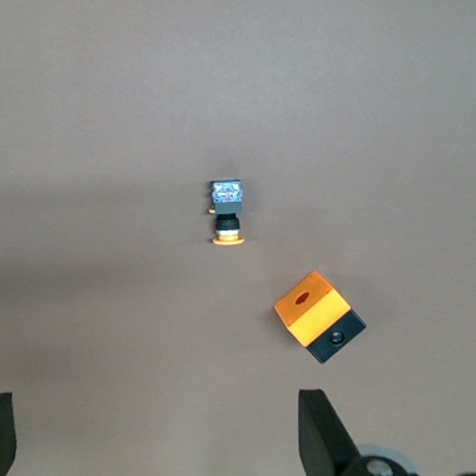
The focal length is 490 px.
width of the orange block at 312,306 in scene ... 7 centimeters
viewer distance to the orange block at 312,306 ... 56 centimeters
